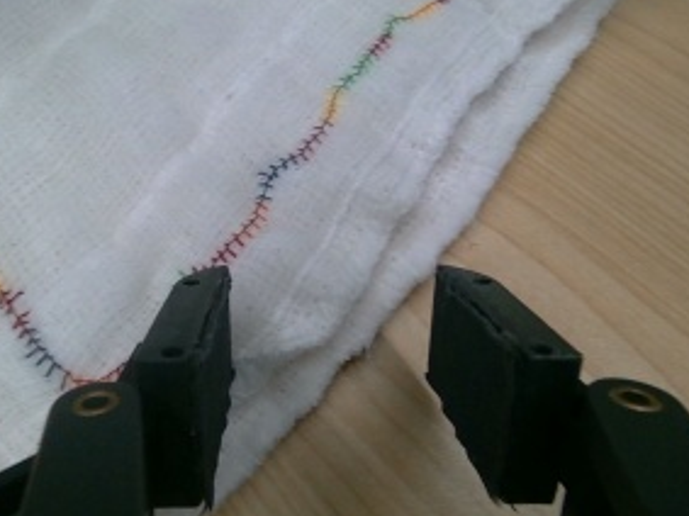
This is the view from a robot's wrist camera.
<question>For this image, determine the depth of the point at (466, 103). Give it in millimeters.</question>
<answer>147 millimeters.</answer>
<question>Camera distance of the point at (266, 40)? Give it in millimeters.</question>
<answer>142 millimeters.</answer>
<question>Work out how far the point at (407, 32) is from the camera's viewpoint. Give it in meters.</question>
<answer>0.152 meters.</answer>
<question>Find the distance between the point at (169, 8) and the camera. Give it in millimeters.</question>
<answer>142 millimeters.</answer>
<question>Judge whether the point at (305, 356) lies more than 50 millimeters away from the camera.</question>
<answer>Yes.</answer>
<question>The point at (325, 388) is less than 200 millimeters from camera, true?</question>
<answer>Yes.</answer>
